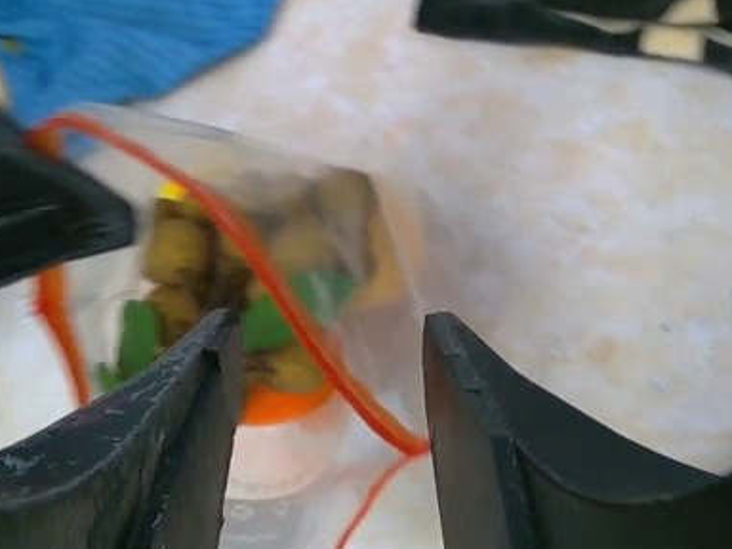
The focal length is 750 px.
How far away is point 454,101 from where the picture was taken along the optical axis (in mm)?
509

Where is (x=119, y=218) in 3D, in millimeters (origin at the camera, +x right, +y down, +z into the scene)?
(-86, -20, 256)

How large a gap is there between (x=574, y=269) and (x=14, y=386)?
0.399 metres

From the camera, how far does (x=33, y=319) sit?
55.3 cm

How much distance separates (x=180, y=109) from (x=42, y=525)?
1.823ft

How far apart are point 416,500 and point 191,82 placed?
0.354 metres

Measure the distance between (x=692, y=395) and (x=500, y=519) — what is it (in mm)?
375

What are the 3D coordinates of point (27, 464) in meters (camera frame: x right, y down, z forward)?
(-0.033, 0.019, 0.074)

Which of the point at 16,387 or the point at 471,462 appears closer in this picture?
the point at 471,462

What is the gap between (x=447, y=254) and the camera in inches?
18.87

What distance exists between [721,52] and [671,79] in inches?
1.28

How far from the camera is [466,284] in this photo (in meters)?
0.470

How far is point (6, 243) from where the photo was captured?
23.5 centimetres

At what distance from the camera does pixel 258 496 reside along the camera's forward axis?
468mm

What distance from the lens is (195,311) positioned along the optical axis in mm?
275

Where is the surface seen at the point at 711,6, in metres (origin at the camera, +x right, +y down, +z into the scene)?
(0.203, -0.157, 0.429)

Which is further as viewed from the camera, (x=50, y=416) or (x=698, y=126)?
(x=50, y=416)

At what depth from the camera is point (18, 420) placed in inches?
20.90

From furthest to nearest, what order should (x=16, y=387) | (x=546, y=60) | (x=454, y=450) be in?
(x=16, y=387) → (x=546, y=60) → (x=454, y=450)

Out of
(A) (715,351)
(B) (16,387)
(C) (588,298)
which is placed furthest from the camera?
(B) (16,387)

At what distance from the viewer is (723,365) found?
41.7 centimetres

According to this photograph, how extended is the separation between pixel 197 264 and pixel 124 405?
17.9cm
